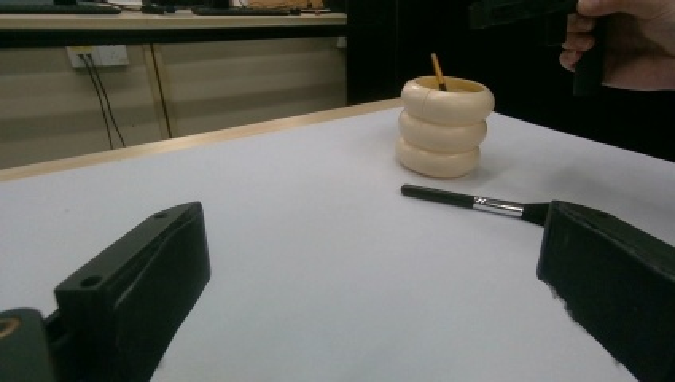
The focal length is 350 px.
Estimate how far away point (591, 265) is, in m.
0.074
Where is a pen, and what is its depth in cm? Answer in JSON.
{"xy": [532, 210], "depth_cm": 32.8}
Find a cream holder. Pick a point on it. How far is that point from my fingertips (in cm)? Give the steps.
Where the fingertips would meet: pixel (367, 214), depth ≈ 11.4 cm
Cream holder: pixel (441, 118), depth ≈ 36.4 cm
Forward = object depth − fingertip depth = 36.4 − 11.4 = 25.0 cm
Right of the fingertips ≈ 10.0 cm
Down from the fingertips ≈ -8.4 cm
Total distance = √(forward² + right² + down²) = √(25.0² + 10.0² + (-8.4)²) = 28.2 cm
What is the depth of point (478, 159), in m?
0.410
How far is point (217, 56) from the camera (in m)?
1.473
